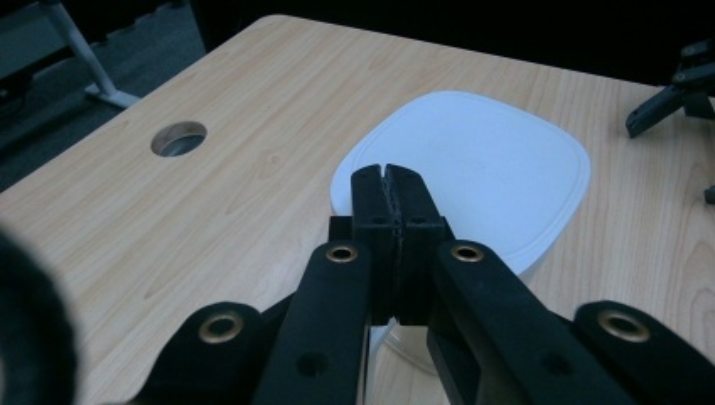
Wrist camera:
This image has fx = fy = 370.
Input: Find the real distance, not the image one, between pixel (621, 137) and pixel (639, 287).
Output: 143mm.
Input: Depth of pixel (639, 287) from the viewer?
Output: 215mm.
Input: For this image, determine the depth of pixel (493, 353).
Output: 54mm.
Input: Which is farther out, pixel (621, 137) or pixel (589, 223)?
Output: Pixel (621, 137).
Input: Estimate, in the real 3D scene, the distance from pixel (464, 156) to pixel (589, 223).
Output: 166mm.
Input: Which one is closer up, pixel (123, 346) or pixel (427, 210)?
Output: Pixel (427, 210).
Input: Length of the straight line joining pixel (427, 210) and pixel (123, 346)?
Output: 210mm.
